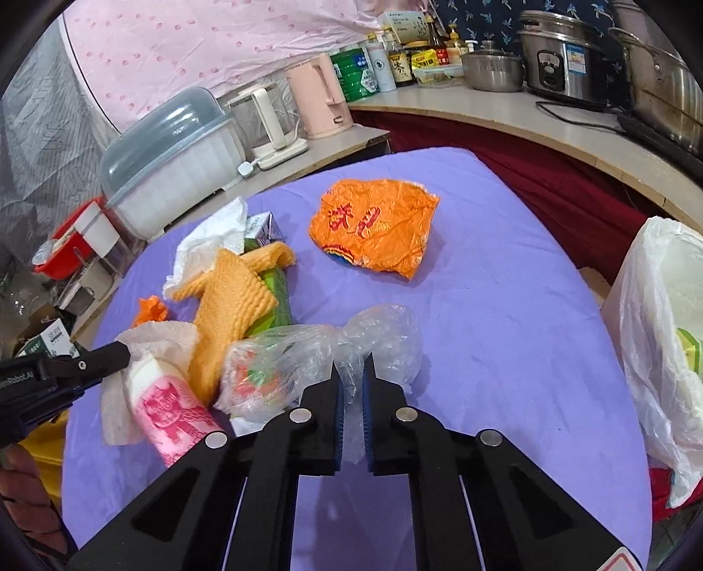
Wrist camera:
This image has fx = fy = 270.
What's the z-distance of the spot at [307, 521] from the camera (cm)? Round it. Around 12 cm
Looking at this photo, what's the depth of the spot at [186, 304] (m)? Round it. Around 0.28 m
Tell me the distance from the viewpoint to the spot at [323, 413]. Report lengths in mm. Around 82 mm
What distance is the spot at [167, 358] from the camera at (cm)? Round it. Around 14 cm
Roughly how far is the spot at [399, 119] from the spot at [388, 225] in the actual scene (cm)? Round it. Around 53 cm
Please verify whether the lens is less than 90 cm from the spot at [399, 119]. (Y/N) Y
